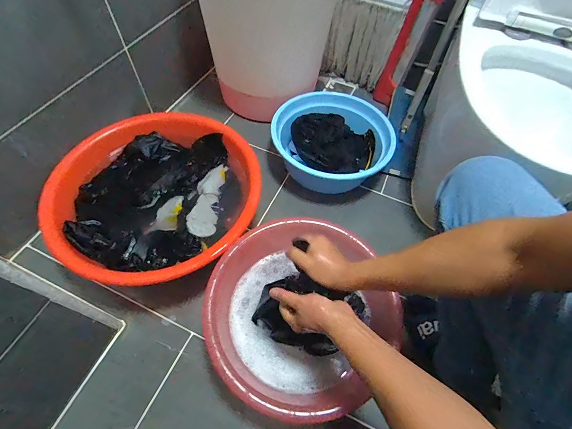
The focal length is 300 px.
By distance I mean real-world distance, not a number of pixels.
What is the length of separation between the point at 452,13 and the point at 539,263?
3.531 feet

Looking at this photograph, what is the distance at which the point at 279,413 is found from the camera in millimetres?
514

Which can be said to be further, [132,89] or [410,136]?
[410,136]

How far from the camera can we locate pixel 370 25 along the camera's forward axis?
1.109m

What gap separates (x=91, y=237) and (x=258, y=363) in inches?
18.47

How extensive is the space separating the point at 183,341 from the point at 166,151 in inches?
20.30

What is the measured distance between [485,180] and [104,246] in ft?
2.540

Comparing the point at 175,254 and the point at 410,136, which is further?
the point at 410,136

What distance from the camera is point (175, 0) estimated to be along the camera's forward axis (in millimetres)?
927

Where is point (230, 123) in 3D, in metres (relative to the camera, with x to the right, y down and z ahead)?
(-0.213, -0.348, 1.137)

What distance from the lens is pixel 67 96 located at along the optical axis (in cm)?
78.3

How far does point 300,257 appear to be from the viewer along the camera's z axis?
51.5 cm

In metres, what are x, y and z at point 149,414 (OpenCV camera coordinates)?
(-0.287, 0.420, 0.627)

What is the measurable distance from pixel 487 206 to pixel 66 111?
992mm

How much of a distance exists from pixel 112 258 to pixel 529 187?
0.811m

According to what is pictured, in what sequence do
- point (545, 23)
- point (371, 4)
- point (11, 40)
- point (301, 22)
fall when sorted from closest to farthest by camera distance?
1. point (11, 40)
2. point (545, 23)
3. point (371, 4)
4. point (301, 22)

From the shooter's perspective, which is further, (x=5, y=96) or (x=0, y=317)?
(x=5, y=96)

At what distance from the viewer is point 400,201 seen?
3.174ft

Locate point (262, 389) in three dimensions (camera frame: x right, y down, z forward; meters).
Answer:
(-0.048, 0.352, 0.598)

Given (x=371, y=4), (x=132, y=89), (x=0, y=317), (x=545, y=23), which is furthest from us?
(x=371, y=4)

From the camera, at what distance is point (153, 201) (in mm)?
759

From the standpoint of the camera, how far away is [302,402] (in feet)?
1.866

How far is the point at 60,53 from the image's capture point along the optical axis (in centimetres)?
73.8
